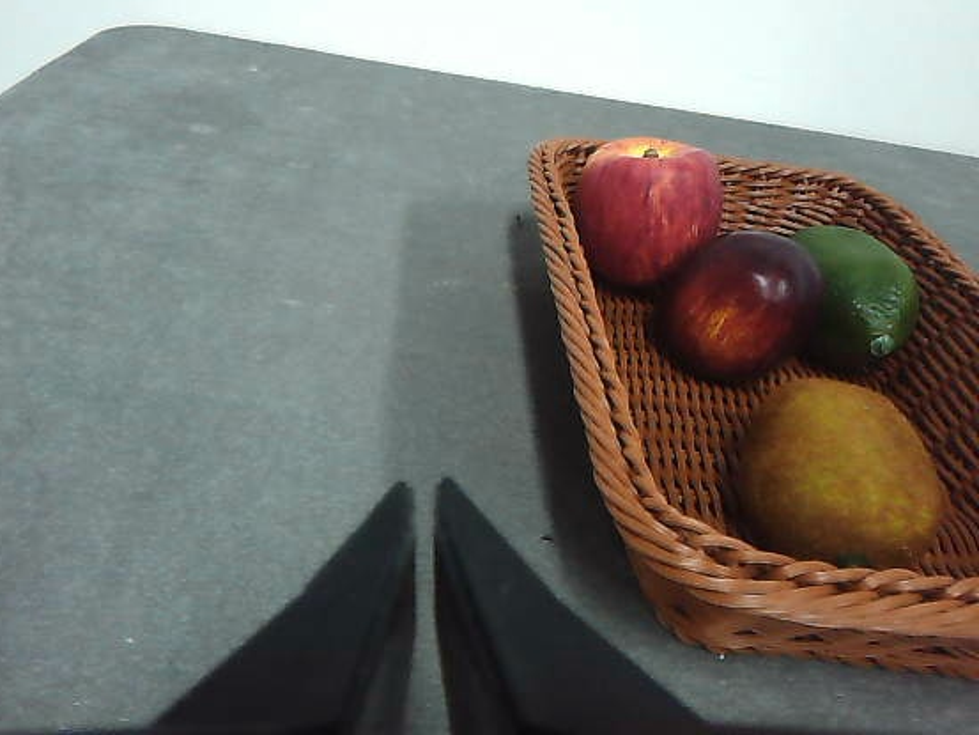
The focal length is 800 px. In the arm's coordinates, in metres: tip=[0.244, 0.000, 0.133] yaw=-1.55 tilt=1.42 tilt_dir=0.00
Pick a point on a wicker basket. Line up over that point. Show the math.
Wicker basket: at (625, 471)
Where the gripper would land: below the picture
Error right in the picture ≈ 0.060 m
Error up in the picture ≈ 0.074 m
Picture right, in the arm's axes = (cos(yaw), sin(yaw)) = (cos(-1.55), sin(-1.55)) = (0.021, -1.000)
Picture up, in the arm's axes = (-sin(yaw), cos(yaw)) = (1.000, 0.021)
Move = error right * picture right + error up * picture up = 0.060 * (0.021, -1.000) + 0.074 * (1.000, 0.021) = (0.075, -0.058) m
Target = tip + move = (0.244, 0.000) + (0.075, -0.058) = (0.319, -0.058) m
Length of the move = sqrt(0.075^2 + (-0.058)^2) = 0.095 m
Already lined up (within 0.02 m)? 0.095 >= 0.02, so no
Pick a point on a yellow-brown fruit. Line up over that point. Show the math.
Yellow-brown fruit: at (838, 475)
Where the gripper would land: below the picture
Error right in the picture ≈ 0.140 m
Error up in the picture ≈ 0.104 m
Picture right, in the arm's axes = (cos(yaw), sin(yaw)) = (cos(-1.55), sin(-1.55)) = (0.021, -1.000)
Picture up, in the arm's axes = (-sin(yaw), cos(yaw)) = (1.000, 0.021)
Move = error right * picture right + error up * picture up = 0.140 * (0.021, -1.000) + 0.104 * (1.000, 0.021) = (0.107, -0.138) m
Target = tip + move = (0.244, 0.000) + (0.107, -0.138) = (0.351, -0.138) m
Length of the move = sqrt(0.107^2 + (-0.138)^2) = 0.175 m
Already lined up (within 0.02 m)? 0.175 >= 0.02, so no
